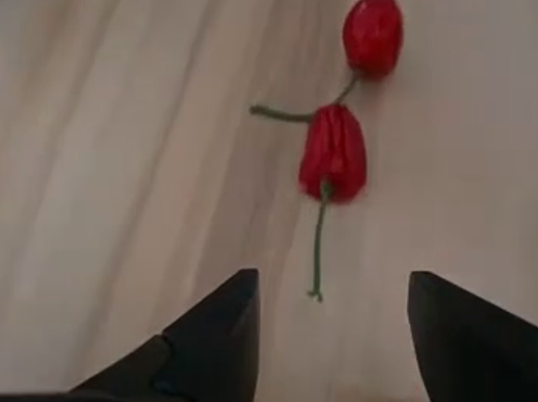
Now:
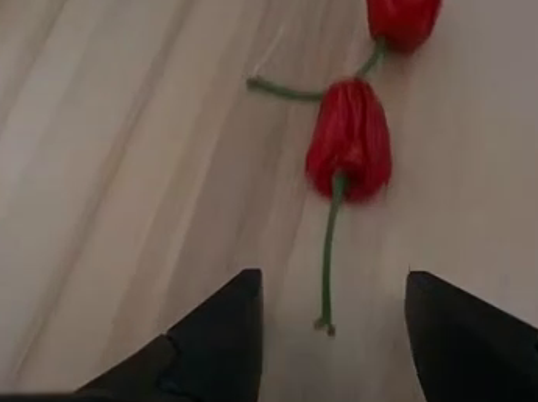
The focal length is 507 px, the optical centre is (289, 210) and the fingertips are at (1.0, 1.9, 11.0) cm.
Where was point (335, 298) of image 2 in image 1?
[323, 276]
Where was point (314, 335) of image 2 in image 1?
[307, 301]
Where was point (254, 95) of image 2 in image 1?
[257, 118]
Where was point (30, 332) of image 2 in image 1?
[91, 317]
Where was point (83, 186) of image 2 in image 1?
[125, 197]
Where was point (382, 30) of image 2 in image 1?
[357, 63]
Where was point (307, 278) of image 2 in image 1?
[303, 260]
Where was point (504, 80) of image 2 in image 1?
[459, 97]
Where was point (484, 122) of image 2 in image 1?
[442, 133]
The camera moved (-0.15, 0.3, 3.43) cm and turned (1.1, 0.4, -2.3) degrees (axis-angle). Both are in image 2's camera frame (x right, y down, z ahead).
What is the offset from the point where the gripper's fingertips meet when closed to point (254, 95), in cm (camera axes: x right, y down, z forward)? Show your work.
Match in image 1: (257, 118)
Lens distortion: small
Without the rotation = (257, 118) rotated by (-1.1, -0.4, 2.3) degrees = (257, 127)
Disparity in y = 127 - 95 = 32 px
Pixels from centre = 127 - 210 = -83 px
Depth = (focal length × move down - pixels from centre × move ahead) / disparity = (507 × 0.3 - (-83) × 3.43) / 32 = (152.1 - (-284.69)) / 32 = 436.79 / 32 = 13.6 cm
Right of the camera = (x - centre x) × depth / focal length = (254 - 289) × 13.6 / 507 = -0.9 cm
Down from the camera = (y - centre y) × depth / focal length = (95 - 210) × 13.6 / 507 = -3.1 cm
From the fingertips = (right, down, depth) - fingertips = (-0.9, -3.1, 13.6) - (1.0, 1.9, 11.0) = (-1.9, -5.0, 2.6) cm
Between the fingers? no
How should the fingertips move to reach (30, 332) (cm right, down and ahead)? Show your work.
Match in image 1: (91, 317)
Lens distortion: small
Without the rotation = (91, 317) rotated by (-1.1, -0.4, 2.3) degrees = (82, 319)
Disparity in x = 82 - 30 = 52 px
Pixels from centre = 82 - 289 = -207 px
Depth = (focal length × move right - pixels from centre × move ahead) / disparity = (507 × (-0.15) - (-207) × 3.43) / 52 = (-76.05 - (-710.01)) / 52 = 633.96 / 52 = 12.2 cm
Right of the camera = (x - centre x) × depth / focal length = (30 - 289) × 12.2 / 507 = -6.2 cm
Down from the camera = (y - centre y) × depth / focal length = (332 - 210) × 12.2 / 507 = 2.9 cm
From the fingertips = (right, down, depth) - fingertips = (-6.2, 2.9, 12.2) - (1.0, 1.9, 11.0) = (-7.2, 1.0, 1.2) cm
Between the fingers? no
